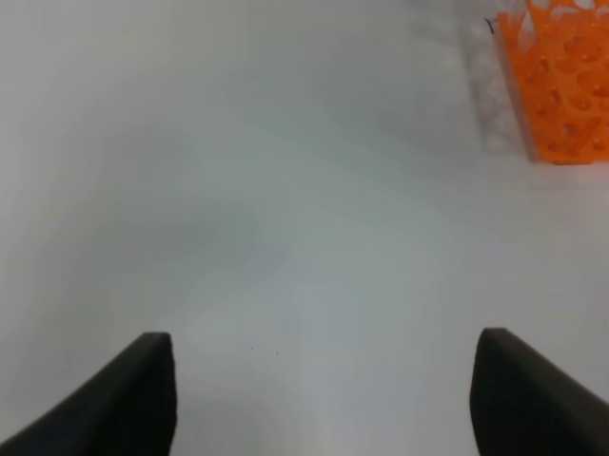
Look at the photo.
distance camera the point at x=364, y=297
Depth: 38.4 centimetres.
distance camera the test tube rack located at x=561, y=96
Depth: 41.4 centimetres.
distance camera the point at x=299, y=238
Depth: 40.5 centimetres.
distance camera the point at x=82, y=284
Depth: 38.2 centimetres.
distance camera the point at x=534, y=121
Depth: 45.1 centimetres.
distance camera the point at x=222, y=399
Depth: 34.7 centimetres.
